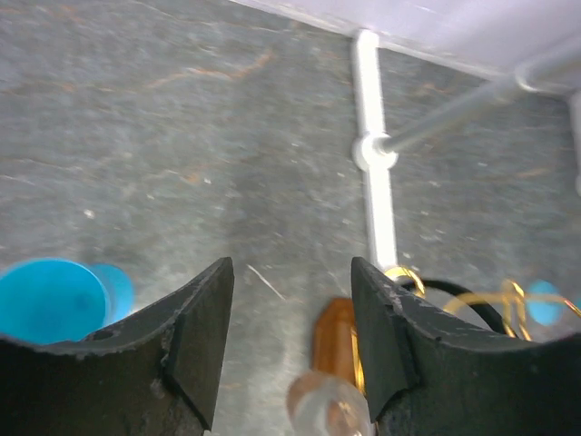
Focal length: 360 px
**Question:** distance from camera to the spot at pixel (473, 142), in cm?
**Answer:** around 60.1 cm

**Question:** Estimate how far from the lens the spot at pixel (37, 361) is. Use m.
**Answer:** around 0.041 m

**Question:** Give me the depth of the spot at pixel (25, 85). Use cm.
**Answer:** around 41.1 cm

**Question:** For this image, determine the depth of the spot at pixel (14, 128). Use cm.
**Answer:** around 40.3 cm

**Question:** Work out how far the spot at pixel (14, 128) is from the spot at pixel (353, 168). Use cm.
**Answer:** around 42.8 cm

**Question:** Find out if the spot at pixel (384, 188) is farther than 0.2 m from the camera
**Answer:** yes

